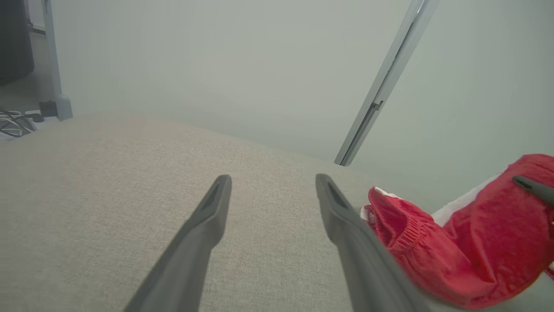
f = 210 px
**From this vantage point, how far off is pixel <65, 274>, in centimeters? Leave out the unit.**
15.4

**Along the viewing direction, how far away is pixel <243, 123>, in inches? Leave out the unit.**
28.1

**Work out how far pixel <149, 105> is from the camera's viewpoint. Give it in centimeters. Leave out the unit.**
67.6

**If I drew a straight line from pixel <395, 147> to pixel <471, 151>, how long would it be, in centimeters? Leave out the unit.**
30.5

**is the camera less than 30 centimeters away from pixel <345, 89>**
No.

